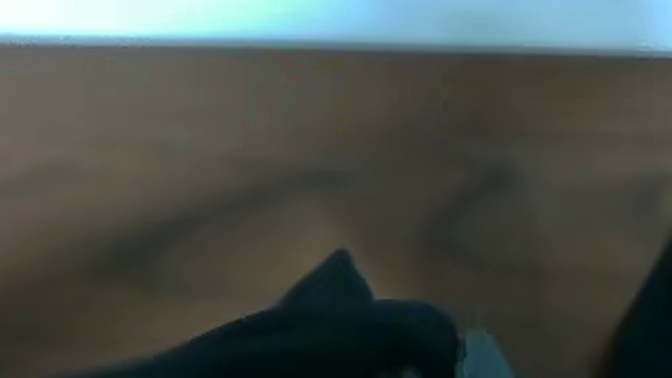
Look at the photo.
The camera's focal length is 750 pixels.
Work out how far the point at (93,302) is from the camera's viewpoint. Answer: 333 millimeters
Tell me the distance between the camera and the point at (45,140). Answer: 358 millimeters
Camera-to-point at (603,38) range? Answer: 348 millimeters
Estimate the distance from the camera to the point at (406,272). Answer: 331 millimeters
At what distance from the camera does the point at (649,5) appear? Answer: 319 millimeters
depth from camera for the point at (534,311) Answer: 323 millimeters
